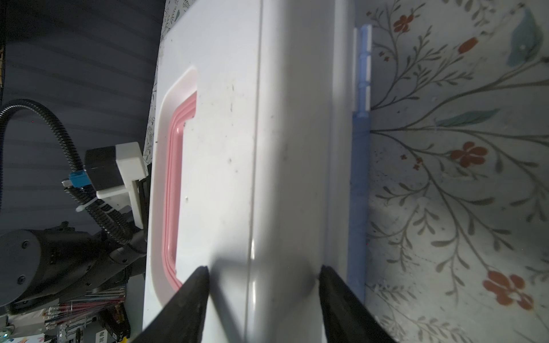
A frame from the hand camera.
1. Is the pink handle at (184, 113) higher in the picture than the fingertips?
Yes.
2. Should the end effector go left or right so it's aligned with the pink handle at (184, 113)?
Left.
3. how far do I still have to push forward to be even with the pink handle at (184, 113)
7.4 cm.
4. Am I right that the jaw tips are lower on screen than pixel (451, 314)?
No.
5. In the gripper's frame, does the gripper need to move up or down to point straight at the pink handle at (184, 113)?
Up.
